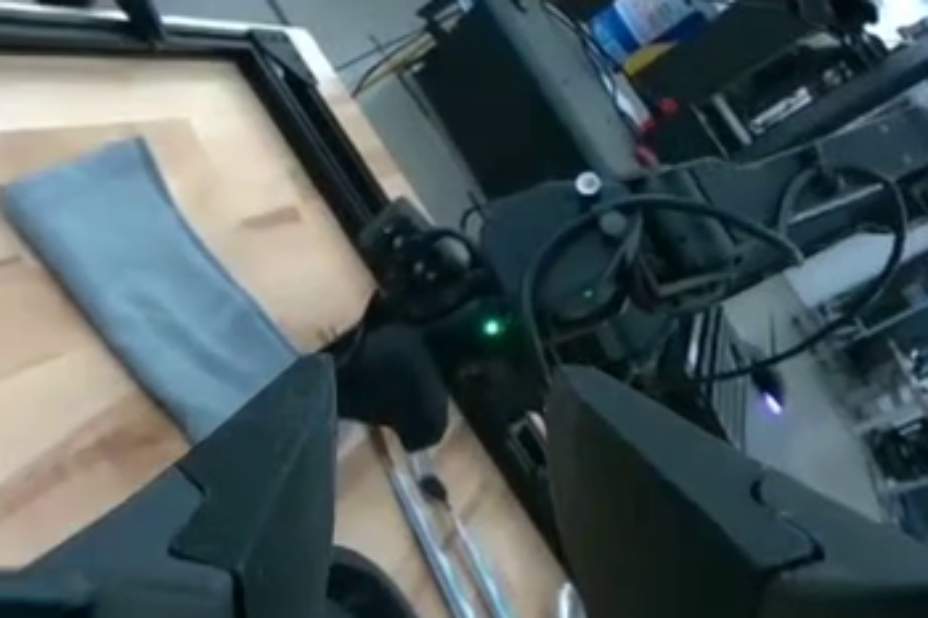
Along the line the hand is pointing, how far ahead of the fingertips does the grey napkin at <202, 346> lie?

Roughly 14.0 inches ahead of the tips.

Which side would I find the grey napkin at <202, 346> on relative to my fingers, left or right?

left

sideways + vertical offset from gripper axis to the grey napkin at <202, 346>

The gripper should go 4.2 inches left and 6.8 inches down.

